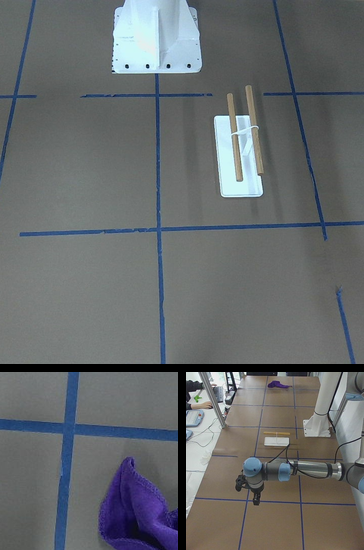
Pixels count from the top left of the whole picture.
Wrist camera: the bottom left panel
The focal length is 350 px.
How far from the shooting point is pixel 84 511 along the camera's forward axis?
1.072 feet

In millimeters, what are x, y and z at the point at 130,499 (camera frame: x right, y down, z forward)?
(35, 33, 303)

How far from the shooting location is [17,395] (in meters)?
0.325

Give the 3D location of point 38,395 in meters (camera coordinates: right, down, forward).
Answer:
(-0.048, -0.062, 0.326)

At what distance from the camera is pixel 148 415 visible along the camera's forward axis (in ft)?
1.084

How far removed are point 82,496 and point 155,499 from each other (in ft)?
0.239

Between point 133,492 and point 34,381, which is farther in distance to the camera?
point 34,381

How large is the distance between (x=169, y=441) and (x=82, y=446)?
7.9cm

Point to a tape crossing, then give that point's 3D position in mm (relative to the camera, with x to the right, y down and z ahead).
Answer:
(67,428), at (-20, -30, 327)

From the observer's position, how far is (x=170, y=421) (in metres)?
0.331

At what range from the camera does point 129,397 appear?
33.0 cm

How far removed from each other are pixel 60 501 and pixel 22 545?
5.5 cm

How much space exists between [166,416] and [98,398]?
0.063 m

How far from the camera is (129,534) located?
12.84 inches

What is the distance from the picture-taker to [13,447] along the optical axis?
0.324 meters

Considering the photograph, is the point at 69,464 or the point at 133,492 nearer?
the point at 133,492

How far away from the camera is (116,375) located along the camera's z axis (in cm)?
33.0
